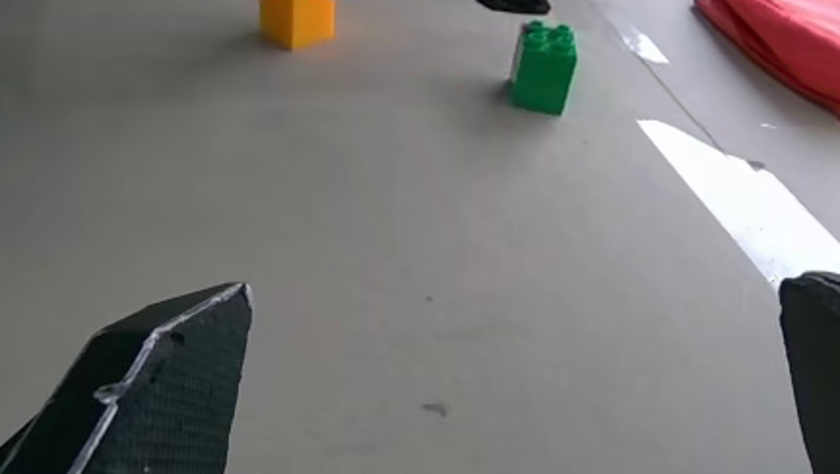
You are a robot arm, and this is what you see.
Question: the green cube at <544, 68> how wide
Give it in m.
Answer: My estimate is 0.030 m.

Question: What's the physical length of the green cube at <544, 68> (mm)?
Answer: 44 mm end to end.

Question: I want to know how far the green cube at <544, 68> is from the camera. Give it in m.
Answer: Looks like 0.400 m.

